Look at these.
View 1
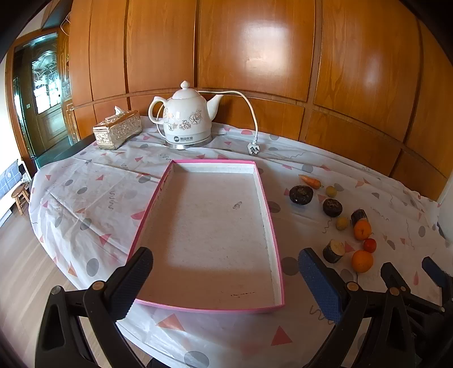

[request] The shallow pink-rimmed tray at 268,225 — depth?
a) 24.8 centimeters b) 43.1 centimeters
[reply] a) 24.8 centimeters
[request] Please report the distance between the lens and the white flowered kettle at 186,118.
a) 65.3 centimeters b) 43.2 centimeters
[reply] b) 43.2 centimeters
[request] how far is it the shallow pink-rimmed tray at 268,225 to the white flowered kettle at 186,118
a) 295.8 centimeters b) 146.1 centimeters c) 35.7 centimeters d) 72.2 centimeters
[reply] c) 35.7 centimeters
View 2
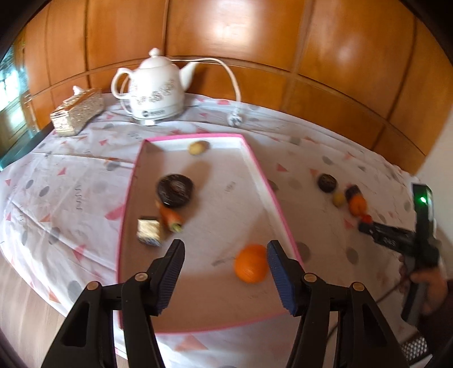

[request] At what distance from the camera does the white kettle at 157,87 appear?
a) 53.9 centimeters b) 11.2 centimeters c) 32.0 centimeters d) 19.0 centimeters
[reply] c) 32.0 centimeters
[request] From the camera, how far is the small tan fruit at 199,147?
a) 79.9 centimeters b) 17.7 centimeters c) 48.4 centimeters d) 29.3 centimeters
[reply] d) 29.3 centimeters
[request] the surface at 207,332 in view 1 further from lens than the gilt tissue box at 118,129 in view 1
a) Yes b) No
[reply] b) No
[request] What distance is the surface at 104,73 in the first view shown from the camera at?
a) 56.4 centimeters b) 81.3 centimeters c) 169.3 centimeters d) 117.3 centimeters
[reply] a) 56.4 centimeters
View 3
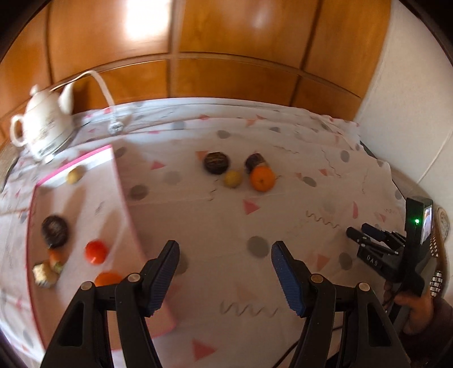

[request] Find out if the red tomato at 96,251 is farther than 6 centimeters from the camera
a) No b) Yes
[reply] b) Yes
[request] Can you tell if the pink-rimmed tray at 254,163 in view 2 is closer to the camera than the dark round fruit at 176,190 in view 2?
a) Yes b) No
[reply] b) No
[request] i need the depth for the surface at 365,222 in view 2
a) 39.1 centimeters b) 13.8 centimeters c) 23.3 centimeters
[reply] c) 23.3 centimeters
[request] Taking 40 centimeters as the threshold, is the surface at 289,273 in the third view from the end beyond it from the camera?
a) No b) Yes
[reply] a) No
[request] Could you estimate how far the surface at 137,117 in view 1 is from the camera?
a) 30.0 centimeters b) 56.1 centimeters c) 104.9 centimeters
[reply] b) 56.1 centimeters
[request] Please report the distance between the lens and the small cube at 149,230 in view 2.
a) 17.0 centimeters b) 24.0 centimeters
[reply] a) 17.0 centimeters
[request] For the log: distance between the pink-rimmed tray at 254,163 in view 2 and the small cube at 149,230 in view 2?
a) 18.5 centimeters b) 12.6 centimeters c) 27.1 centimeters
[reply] a) 18.5 centimeters
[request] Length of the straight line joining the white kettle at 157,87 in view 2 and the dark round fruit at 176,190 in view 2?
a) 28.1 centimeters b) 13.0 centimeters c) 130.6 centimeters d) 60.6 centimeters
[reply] a) 28.1 centimeters
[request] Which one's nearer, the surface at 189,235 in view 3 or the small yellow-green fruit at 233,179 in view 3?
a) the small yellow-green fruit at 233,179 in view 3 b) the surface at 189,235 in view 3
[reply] b) the surface at 189,235 in view 3
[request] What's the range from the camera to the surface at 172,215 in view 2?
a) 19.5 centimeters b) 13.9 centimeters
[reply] a) 19.5 centimeters
